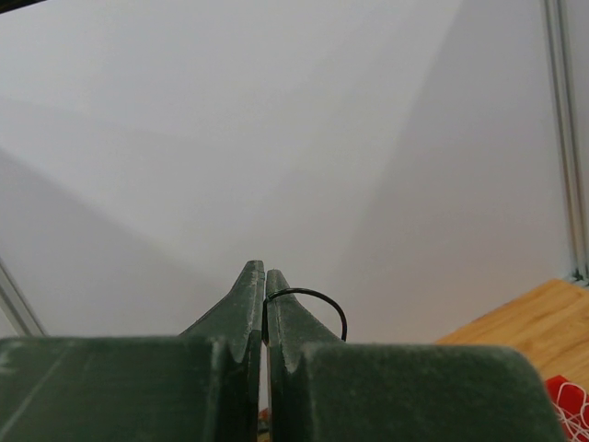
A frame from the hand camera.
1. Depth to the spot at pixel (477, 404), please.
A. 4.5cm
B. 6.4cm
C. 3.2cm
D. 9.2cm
C
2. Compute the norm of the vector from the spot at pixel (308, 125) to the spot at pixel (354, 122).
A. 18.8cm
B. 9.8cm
B
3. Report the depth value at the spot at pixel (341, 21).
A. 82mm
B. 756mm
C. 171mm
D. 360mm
B
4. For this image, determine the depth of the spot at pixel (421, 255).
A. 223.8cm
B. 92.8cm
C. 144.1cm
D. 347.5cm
B
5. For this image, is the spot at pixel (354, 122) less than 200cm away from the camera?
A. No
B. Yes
B
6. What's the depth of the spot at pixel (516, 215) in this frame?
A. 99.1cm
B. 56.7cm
A
